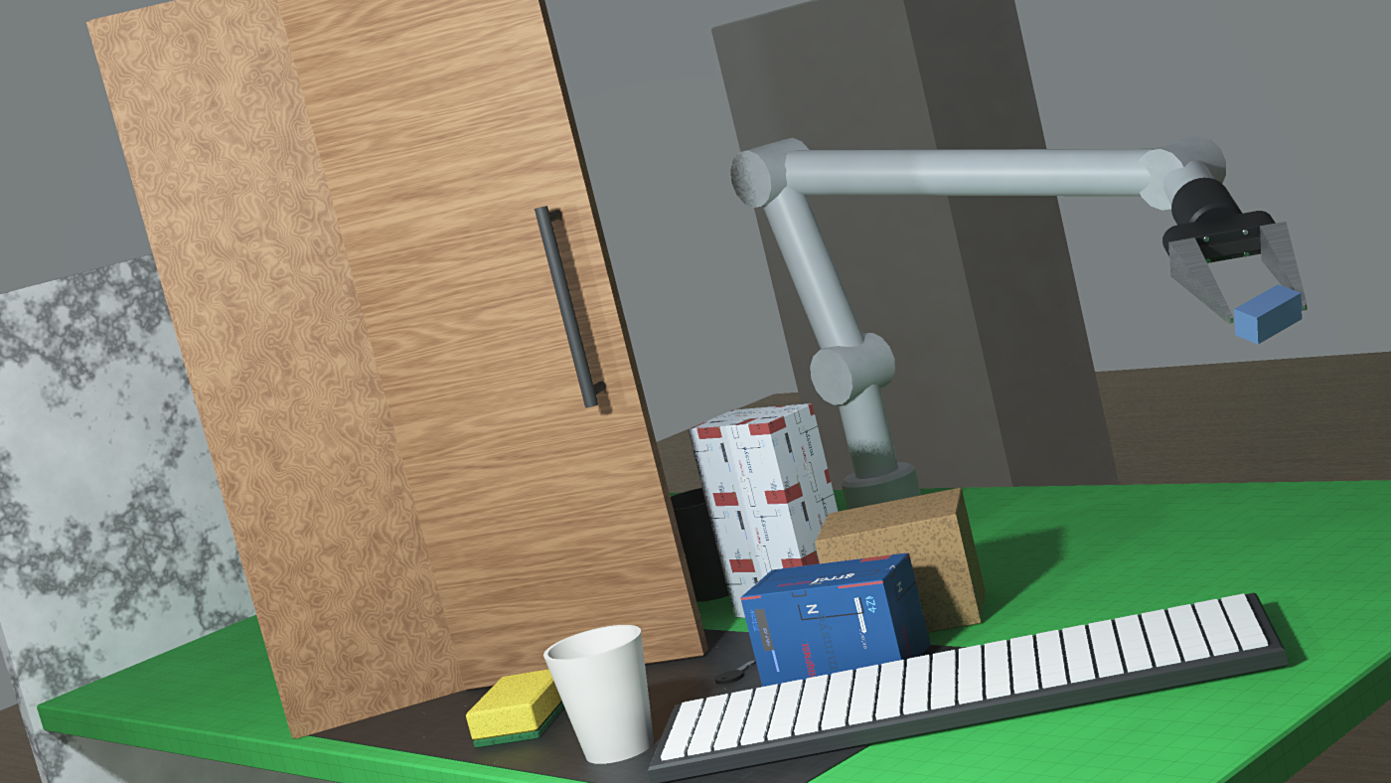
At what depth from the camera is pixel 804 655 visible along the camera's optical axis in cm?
151.6

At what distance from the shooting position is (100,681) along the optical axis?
6.975 ft

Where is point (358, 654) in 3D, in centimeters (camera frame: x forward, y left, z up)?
(172.4, 28.9, -22.5)

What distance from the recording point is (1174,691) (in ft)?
4.35

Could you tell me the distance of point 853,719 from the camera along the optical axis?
136.9 cm

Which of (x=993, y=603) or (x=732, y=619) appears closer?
(x=993, y=603)

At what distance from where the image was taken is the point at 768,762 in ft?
4.50

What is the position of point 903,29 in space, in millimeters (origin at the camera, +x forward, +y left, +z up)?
(4196, -434, 755)

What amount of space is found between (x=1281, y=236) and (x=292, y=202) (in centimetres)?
83.7

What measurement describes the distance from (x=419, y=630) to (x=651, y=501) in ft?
0.81

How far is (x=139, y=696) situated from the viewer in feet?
6.62

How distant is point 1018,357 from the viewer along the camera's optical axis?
14.336 ft

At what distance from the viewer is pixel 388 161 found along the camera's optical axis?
1.65 meters

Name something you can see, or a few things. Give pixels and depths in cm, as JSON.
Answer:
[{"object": "key", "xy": [732, 674], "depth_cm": 158.8}, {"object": "box", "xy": [763, 491], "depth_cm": 169.7}]

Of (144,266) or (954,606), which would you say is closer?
(954,606)

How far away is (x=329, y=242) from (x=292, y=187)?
0.179ft

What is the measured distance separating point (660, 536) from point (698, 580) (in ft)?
0.66

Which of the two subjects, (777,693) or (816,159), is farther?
(816,159)
